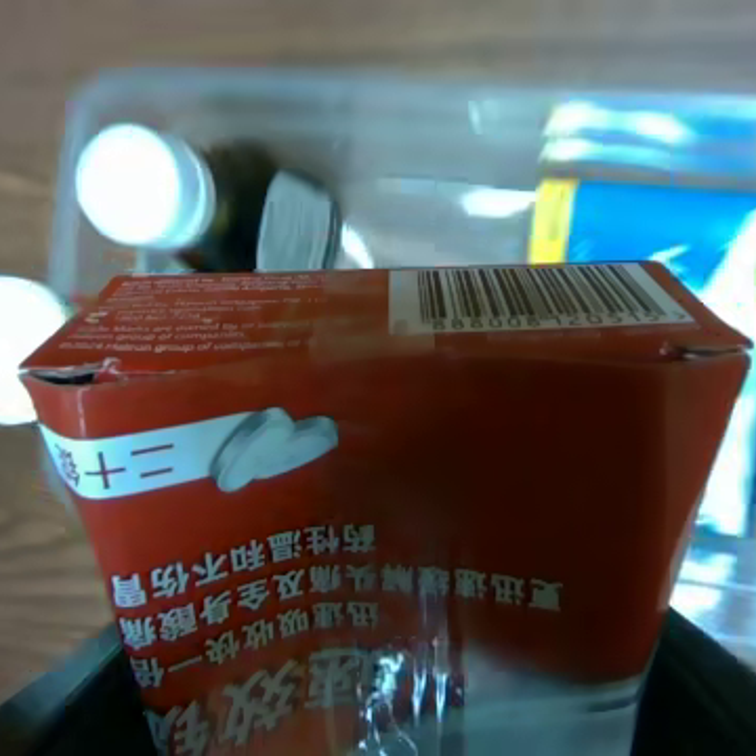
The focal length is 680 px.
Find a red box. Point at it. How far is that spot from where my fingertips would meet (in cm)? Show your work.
Where the fingertips would meet: pixel (393, 625), depth ≈ 9.5 cm
Red box: pixel (381, 484), depth ≈ 6.3 cm
Ahead = object depth - fingertip depth = 6.3 - 9.5 = -3.2 cm
Right of the fingertips ≈ -0.1 cm
Down from the fingertips ≈ -2.5 cm
Straight-line distance = √(ahead² + right² + down²) = √((-3.2)² + (-0.1)² + (-2.5)²) = 4.1 cm
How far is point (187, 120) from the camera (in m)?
0.255
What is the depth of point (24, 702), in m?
0.062
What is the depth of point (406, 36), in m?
0.235
